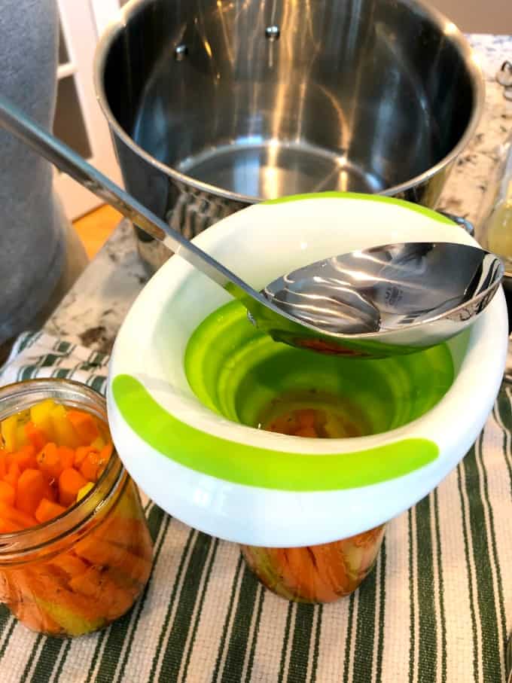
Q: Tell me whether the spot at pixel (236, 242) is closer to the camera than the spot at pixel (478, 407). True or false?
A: False.
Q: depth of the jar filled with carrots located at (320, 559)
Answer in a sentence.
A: The jar filled with carrots located at (320, 559) appears at a camera distance of 43.6cm.
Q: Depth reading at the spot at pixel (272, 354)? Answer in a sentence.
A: The spot at pixel (272, 354) sits 45.0cm from the camera.
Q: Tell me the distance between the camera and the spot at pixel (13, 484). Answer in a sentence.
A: From the lens, the spot at pixel (13, 484) is about 42.4cm away.
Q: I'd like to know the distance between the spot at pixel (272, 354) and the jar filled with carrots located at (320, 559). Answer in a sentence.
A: A straight line from the spot at pixel (272, 354) to the jar filled with carrots located at (320, 559) would be 9.9cm long.
